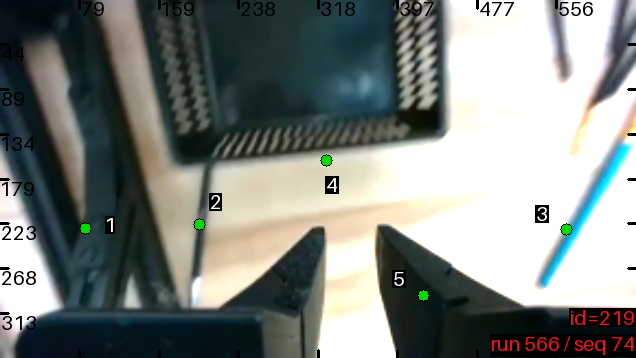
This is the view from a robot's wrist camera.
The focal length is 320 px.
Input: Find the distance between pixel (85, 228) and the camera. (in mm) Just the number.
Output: 189
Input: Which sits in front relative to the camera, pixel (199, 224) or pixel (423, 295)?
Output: pixel (423, 295)
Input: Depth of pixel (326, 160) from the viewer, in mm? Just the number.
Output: 234
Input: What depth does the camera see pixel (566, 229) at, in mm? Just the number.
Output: 254
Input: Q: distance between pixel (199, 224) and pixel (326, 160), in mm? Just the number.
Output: 107
